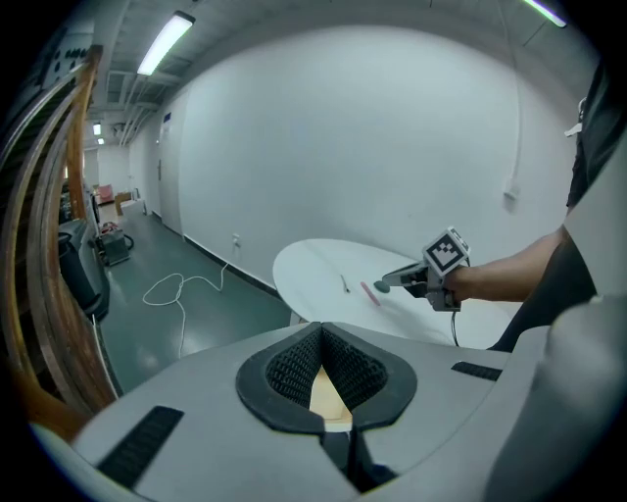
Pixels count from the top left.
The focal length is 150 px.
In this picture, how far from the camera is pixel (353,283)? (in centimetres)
Approximately 45 cm.

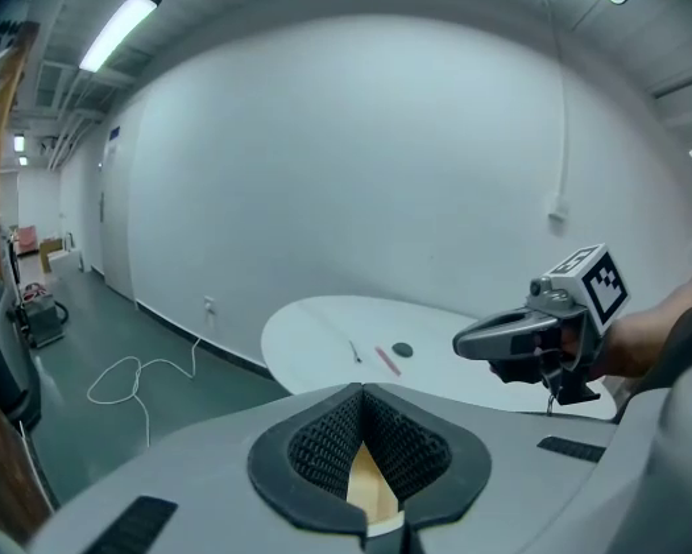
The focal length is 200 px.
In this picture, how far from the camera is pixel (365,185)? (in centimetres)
Approximately 80 cm.

